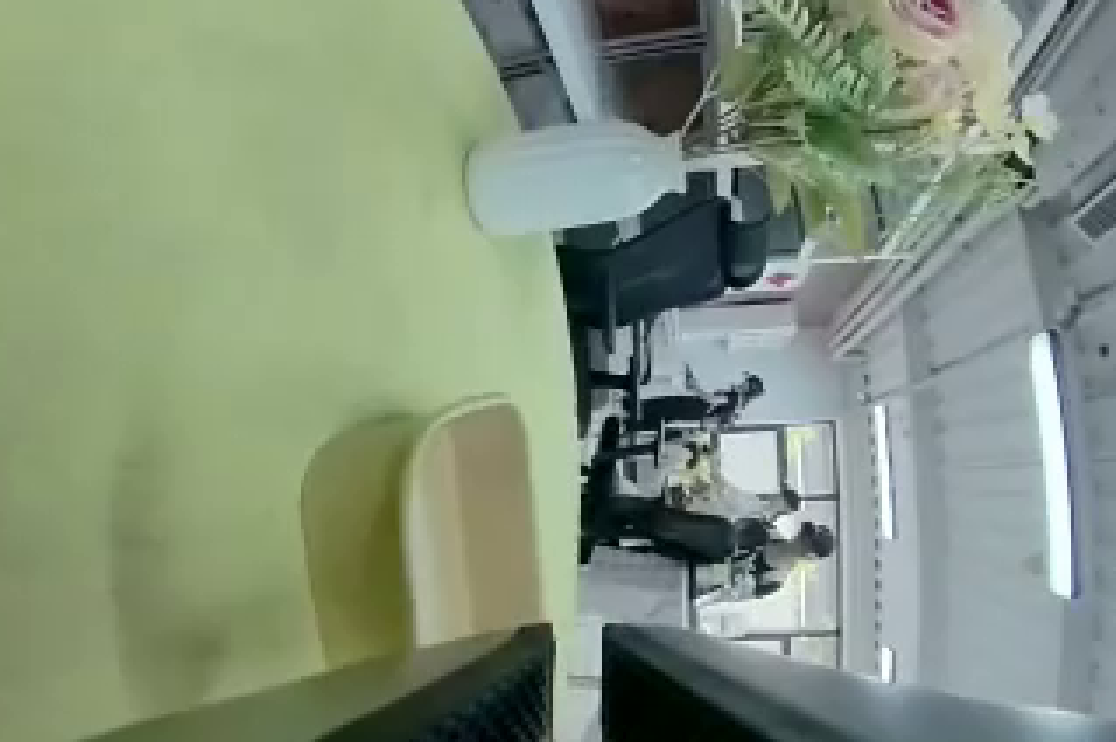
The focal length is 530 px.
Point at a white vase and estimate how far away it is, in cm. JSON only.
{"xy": [585, 173], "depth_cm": 29.3}
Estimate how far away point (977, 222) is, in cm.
263.9
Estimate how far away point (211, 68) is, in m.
0.132
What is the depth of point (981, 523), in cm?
332.7
